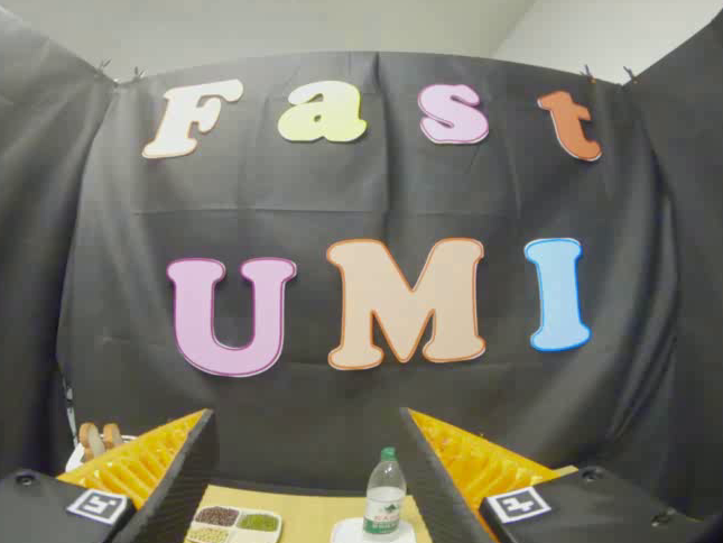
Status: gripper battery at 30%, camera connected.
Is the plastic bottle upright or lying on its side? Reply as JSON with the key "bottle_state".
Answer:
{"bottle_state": "upright"}
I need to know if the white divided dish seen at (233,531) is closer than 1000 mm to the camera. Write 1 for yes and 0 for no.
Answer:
1
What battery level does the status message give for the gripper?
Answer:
The gripper battery is at 30%.
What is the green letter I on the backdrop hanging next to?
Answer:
The letter I is blue, not green; it's next to the M.
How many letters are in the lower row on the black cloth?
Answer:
There are three letters in the lower row.
